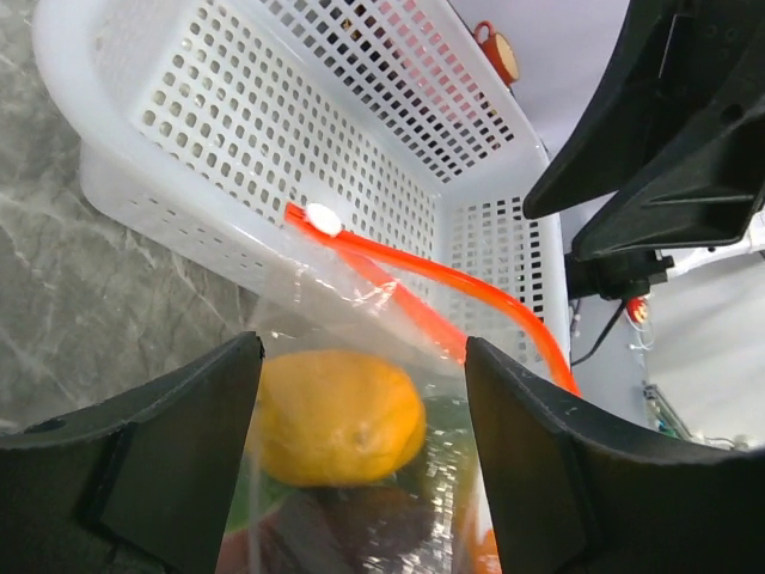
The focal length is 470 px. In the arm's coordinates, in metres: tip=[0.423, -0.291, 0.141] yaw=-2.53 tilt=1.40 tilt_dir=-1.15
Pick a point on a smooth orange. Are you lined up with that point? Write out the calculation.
Smooth orange: at (342, 419)
Spot straight below the gripper: (178, 398)
Offset right in the image ≈ 0.024 m
Offset up in the image ≈ -0.016 m
Image right, in the arm's axes = (cos(yaw), sin(yaw)) = (cos(-2.53), sin(-2.53)) = (-0.819, -0.574)
Image up, in the arm's axes = (-sin(yaw), cos(yaw)) = (0.574, -0.819)
Move = offset right * image right + offset up * image up = 0.024 * (-0.819, -0.574) + (-0.016) * (0.574, -0.819) = (-0.029, -0.001) m
Target = tip + move = (0.423, -0.291) + (-0.029, -0.001) = (0.394, -0.292) m
Distance to move = sqrt((-0.029)^2 + (-0.001)^2) = 0.029 m
Lined up (within 0.02 m)? 0.029 >= 0.02, so no
